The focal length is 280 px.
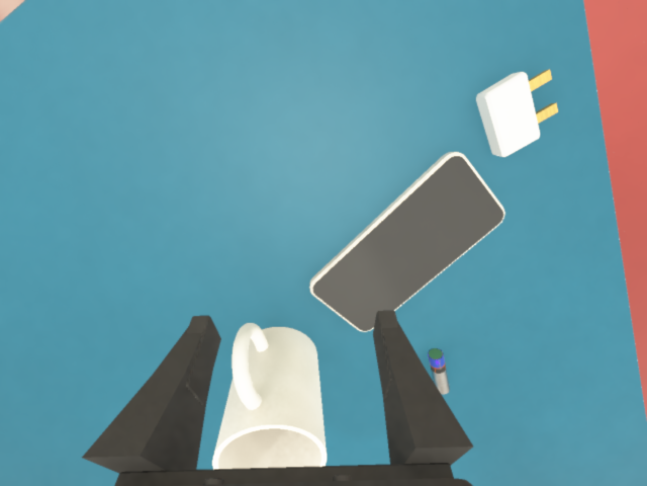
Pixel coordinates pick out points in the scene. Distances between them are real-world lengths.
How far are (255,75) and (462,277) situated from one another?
224 millimetres

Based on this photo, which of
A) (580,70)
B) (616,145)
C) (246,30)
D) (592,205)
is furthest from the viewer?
(616,145)

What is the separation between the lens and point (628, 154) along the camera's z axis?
1.085m

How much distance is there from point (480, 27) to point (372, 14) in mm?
69

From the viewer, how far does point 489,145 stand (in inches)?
8.01

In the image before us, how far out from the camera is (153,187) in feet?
0.644

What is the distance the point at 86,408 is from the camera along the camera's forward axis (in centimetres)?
27.0

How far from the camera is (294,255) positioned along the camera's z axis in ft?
0.742

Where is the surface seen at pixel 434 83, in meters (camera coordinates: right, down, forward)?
(0.072, -0.104, 0.186)

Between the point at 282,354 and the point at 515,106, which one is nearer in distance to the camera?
the point at 515,106

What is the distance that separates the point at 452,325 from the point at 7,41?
0.371 metres

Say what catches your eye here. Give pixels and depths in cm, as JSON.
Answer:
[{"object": "phone", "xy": [409, 242], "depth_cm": 22.1}, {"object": "mug", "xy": [274, 403], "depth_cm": 18.4}, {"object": "battery", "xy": [439, 370], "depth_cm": 27.2}, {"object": "charger", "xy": [513, 112], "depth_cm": 18.4}]

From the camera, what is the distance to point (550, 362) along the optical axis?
0.994ft

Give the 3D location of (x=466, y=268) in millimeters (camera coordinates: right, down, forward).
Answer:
(123, 22, 246)

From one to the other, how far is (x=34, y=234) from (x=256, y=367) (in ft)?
0.602

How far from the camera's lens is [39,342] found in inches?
9.33

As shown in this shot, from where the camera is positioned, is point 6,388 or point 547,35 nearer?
point 547,35

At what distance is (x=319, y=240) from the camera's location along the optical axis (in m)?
0.223
